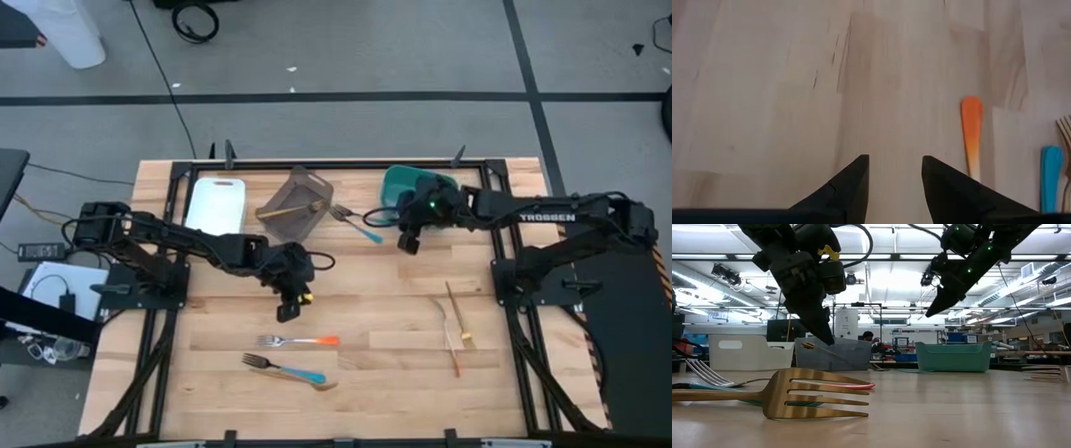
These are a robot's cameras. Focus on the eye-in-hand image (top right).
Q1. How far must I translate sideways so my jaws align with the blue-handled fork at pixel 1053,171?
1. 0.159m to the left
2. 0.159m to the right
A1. 2

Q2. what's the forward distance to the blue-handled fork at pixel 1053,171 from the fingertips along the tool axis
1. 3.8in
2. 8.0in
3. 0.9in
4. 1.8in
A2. 1

